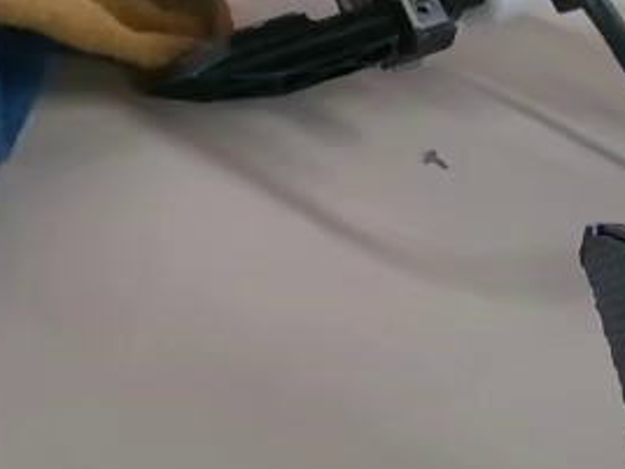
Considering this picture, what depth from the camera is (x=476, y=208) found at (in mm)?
262

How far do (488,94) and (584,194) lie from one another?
0.049 m

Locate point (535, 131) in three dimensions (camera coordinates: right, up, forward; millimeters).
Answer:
(68, 32, 296)

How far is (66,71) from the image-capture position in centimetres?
26.7

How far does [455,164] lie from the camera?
0.904 ft

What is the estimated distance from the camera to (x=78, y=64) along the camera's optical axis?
271mm

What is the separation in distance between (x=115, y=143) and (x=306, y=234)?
0.191 ft

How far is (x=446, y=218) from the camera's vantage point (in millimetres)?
257

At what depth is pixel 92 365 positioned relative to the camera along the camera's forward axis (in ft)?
0.637

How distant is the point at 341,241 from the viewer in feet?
0.792

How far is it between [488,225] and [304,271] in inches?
2.28

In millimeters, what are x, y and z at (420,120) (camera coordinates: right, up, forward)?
(32, 35, 288)

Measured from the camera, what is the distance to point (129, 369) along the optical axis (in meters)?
0.196

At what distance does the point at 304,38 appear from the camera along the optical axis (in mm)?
269

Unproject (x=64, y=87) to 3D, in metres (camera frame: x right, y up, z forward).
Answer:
(-0.072, 0.043, 0.261)
